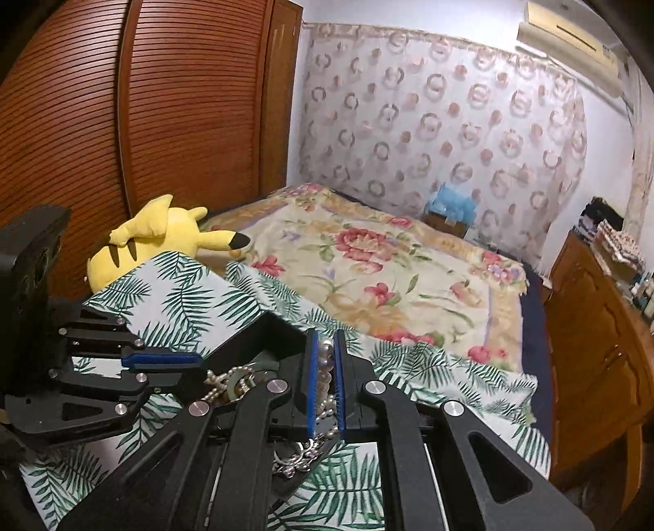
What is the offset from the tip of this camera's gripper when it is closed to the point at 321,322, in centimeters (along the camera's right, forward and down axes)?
(-1.2, 51.7, 8.6)

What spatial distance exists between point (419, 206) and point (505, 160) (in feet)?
2.62

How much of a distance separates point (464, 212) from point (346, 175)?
1007mm

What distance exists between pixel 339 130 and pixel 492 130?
121.2 cm

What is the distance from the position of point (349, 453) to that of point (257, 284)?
51.7cm

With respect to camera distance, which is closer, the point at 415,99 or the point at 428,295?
the point at 428,295

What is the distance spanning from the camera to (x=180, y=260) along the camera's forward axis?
38.9cm

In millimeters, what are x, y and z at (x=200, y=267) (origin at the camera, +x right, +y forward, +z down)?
(-204, 375, -14)

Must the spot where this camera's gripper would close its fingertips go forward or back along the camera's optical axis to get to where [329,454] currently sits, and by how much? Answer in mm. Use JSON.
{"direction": "forward", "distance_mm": 58}

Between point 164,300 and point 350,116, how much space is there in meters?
1.97

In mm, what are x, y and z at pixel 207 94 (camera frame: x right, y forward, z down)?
(-495, 769, -760)

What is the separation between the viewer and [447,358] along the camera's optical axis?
55.9 cm

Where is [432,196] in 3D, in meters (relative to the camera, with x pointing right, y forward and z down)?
(0.817, 1.746, -0.610)

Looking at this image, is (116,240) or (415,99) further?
(415,99)

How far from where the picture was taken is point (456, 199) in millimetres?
1617

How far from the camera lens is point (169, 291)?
12.88 inches

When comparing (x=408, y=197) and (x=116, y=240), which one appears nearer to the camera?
(x=116, y=240)

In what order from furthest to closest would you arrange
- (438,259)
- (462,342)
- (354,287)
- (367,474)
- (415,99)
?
(415,99) → (438,259) → (354,287) → (462,342) → (367,474)

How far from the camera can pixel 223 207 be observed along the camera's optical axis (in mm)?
1157

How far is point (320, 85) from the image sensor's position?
5.473ft

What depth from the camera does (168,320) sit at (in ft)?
0.94

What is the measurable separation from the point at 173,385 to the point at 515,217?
79.89 inches

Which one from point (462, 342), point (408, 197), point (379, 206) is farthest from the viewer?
point (379, 206)

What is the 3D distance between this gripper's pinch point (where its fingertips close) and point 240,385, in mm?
133

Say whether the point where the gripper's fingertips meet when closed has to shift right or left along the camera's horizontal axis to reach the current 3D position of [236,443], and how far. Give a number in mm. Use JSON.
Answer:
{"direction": "left", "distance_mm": 25}

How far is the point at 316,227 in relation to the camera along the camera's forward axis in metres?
1.14

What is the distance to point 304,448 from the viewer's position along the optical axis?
17.9 centimetres
